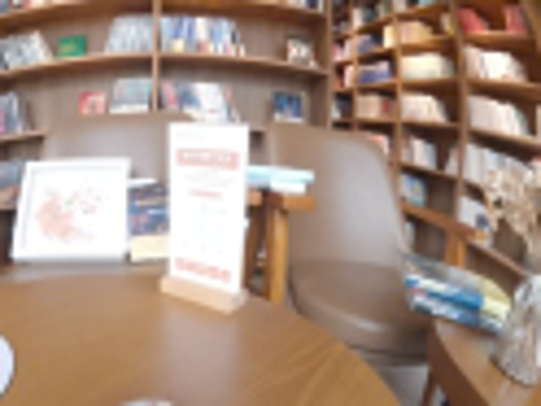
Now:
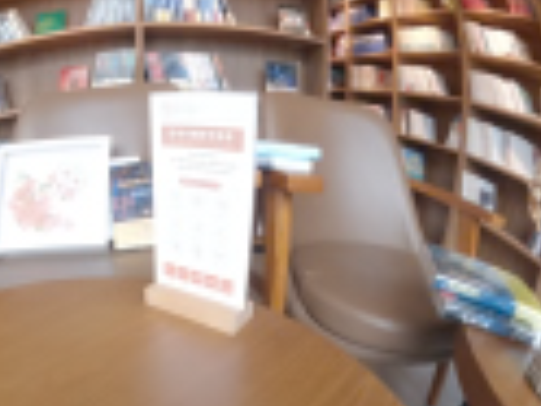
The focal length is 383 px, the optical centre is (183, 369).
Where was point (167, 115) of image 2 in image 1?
[182, 141]
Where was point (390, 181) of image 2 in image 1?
[383, 203]
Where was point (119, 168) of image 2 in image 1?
[137, 188]
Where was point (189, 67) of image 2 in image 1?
[201, 97]
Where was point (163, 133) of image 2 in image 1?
[178, 154]
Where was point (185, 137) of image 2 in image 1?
[195, 158]
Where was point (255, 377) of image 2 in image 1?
[245, 340]
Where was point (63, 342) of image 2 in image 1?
[92, 315]
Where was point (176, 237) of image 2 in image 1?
[185, 237]
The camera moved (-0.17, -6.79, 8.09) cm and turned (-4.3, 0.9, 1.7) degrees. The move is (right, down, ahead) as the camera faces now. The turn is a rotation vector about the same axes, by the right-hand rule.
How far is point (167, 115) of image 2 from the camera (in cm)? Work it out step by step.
In image 1: (182, 141)
Lens distortion: too large to triangulate
Depth by eye ≈ 28.8 cm
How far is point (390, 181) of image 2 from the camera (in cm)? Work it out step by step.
In image 1: (383, 203)
Lens distortion: too large to triangulate
Depth by eye ≈ 88.7 cm
